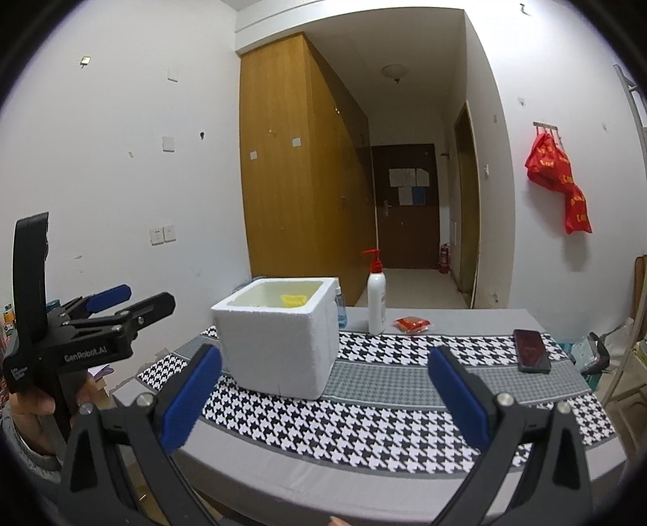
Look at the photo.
Estimate how far from the lens the table at pixel (404, 469) is. (in feet) Number only.
Answer: 0.7
what is distance of pixel (454, 285) to the camera
(in feet) Number only.
Answer: 9.8
For this image, determine the depth of pixel (214, 172). (in feet) Number only.
Answer: 4.8
